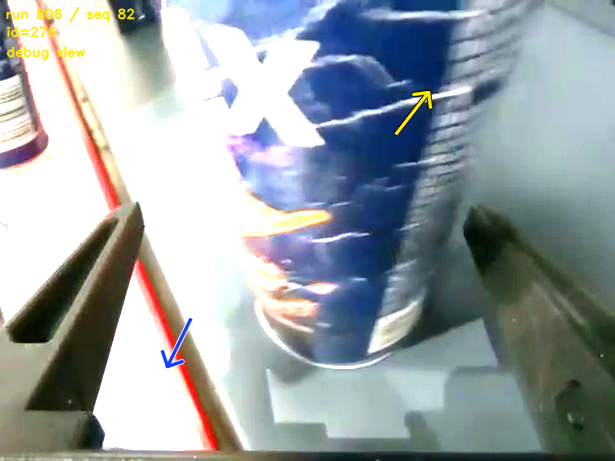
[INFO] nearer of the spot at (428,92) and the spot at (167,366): the spot at (428,92)
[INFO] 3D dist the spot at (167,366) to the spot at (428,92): 5.8 inches
